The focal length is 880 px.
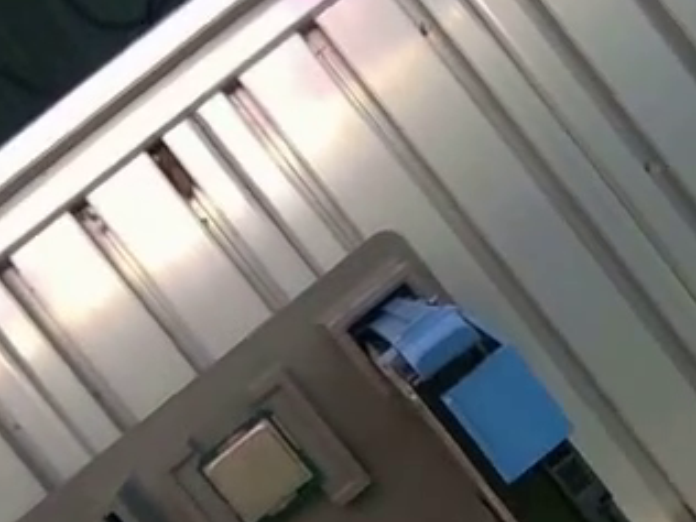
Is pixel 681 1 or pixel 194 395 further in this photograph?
pixel 681 1

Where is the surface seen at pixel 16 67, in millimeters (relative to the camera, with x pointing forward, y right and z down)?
(1181, -454, -265)

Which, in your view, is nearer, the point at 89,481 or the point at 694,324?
the point at 89,481

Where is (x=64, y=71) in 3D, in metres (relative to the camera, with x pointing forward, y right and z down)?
(1.185, -0.388, -0.259)

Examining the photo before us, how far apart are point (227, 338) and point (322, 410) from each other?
49 millimetres

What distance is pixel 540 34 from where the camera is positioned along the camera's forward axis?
373mm

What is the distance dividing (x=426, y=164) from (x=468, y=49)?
0.167ft

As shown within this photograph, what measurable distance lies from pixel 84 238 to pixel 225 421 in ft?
0.312

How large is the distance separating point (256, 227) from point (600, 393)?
16.0 cm

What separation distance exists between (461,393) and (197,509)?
0.174 m

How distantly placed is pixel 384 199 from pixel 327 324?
0.062 meters

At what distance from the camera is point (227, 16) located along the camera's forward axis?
36.5 centimetres

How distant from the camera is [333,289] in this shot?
355mm

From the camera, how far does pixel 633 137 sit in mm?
376

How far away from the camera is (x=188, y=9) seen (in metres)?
0.360

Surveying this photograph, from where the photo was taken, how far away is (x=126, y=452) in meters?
0.349

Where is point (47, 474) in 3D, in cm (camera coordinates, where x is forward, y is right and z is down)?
(35.7, -12.6, 8.9)

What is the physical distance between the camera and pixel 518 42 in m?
0.370

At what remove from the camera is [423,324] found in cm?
21.2

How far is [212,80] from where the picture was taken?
362mm
